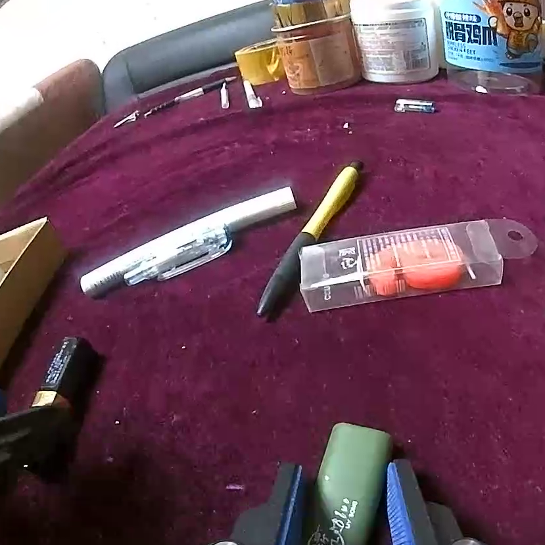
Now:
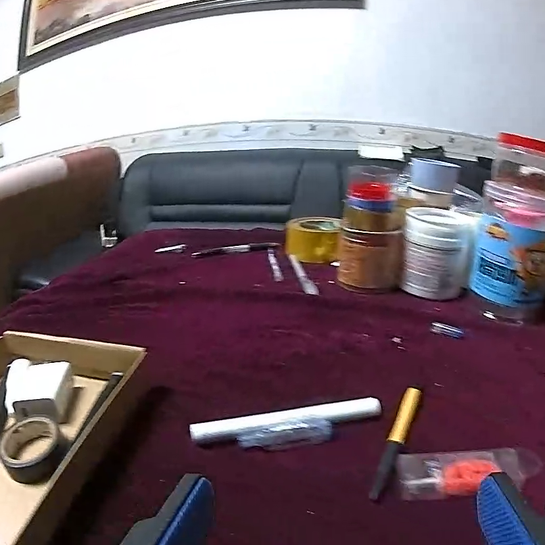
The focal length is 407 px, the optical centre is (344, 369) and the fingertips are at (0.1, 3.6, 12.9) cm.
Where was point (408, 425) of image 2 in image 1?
[334, 212]
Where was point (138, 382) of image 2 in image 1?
[39, 253]
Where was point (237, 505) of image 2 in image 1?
[111, 355]
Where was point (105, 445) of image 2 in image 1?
[17, 326]
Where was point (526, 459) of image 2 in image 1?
[504, 237]
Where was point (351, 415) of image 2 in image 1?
[258, 214]
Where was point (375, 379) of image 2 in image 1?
[309, 170]
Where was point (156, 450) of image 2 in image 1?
[56, 315]
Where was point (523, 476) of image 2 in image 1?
[503, 259]
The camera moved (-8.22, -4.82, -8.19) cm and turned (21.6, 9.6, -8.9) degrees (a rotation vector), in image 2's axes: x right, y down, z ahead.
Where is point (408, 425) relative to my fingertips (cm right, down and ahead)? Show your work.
In image 1: (334, 212)
Lens distortion: small
Without the rotation = (334, 212) rotated by (-21.6, -9.6, 8.9) degrees = (279, 366)
Disparity in x = 279 - 408 = -129 px
Pixels from centre = 279 - 344 = -65 px
Depth = (focal length * move right - pixels from centre * move ahead) / disparity = (407 * (-8.22) - (-65) * (-8.19)) / (-129) = (-3345.54 - 532.35) / (-129) = -3877.89 / (-129) = 30.1 cm
Right of the camera = (x - centre x) * depth / focal length = (408 - 344) * 30.1 / 407 = 4.7 cm
Down from the camera = (y - centre y) * depth / focal length = (425 - 369) * 30.1 / 407 = 4.1 cm
From the fingertips = (right, down, depth) - fingertips = (4.7, 4.1, 30.1) - (0.1, 3.6, 12.9) = (4.6, 0.5, 17.2) cm
Between the fingers? no
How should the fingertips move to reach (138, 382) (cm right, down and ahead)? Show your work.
In image 1: (39, 253)
Lens distortion: too large to triangulate
Depth: about 29.0 cm
Right of the camera: about -16.2 cm
Down from the camera: about 1.0 cm
From the fingertips = (right, down, depth) - fingertips = (-16.2, 1.0, 29.0) - (0.1, 3.6, 12.9) = (-16.3, -2.6, 16.1) cm
Between the fingers? no
